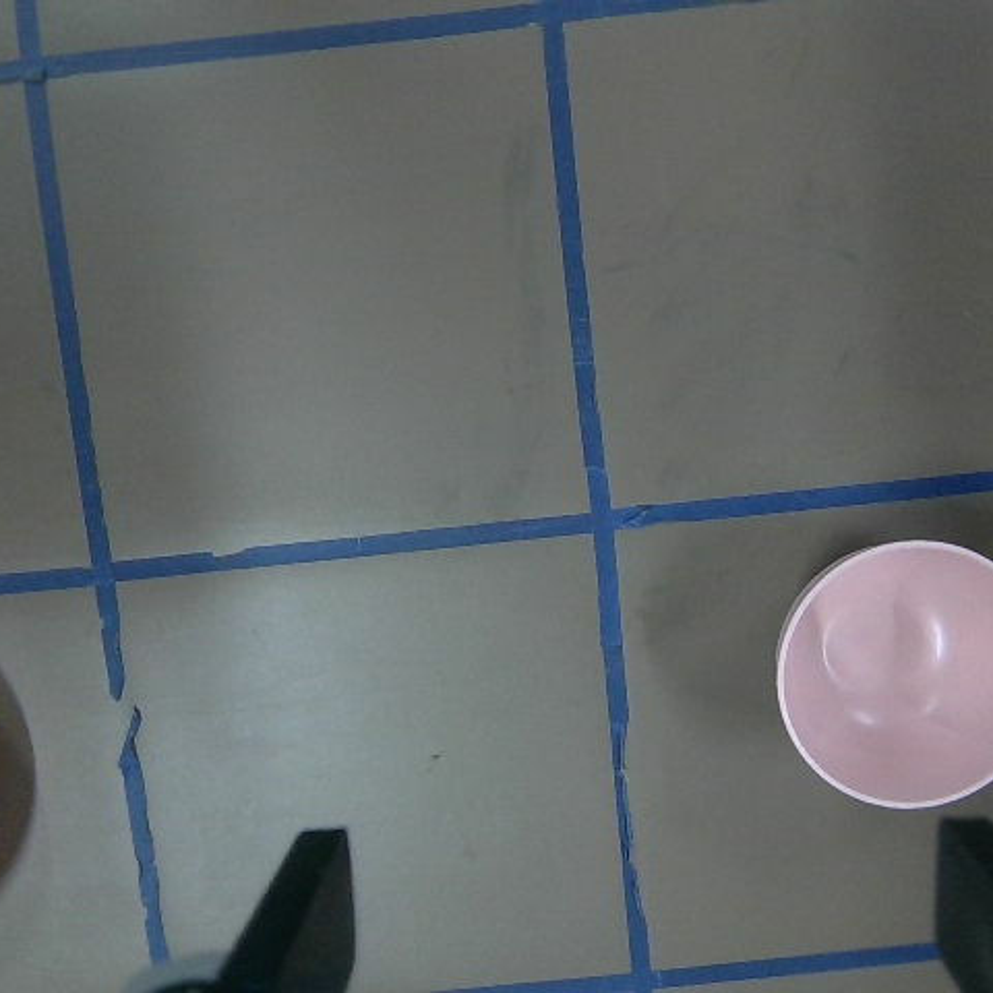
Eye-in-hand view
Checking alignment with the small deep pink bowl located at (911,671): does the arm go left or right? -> Hmm, right.
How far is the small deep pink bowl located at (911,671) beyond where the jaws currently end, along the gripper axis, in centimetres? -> 31.0 centimetres from the fingertips.
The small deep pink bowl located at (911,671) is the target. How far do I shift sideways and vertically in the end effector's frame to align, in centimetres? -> Shift 15.5 centimetres to the right and 5.9 centimetres down.
